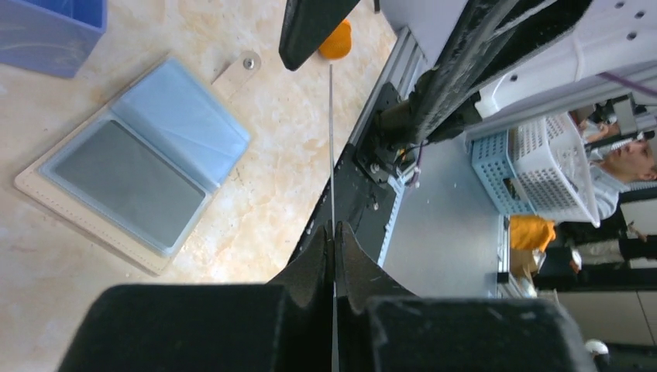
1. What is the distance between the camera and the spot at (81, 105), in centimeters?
Around 23 centimeters.
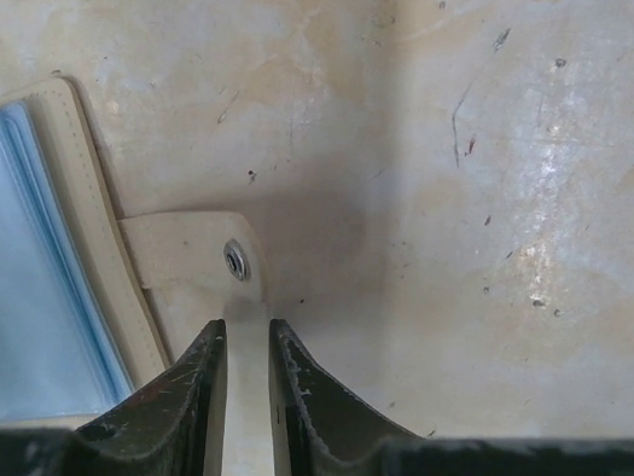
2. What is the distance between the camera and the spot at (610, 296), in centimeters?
Around 13 centimeters.
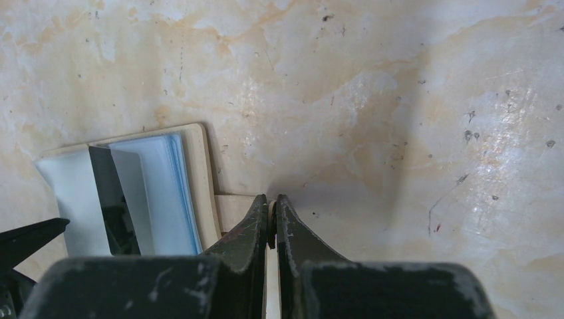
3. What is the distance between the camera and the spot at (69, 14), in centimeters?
Around 18 centimeters.
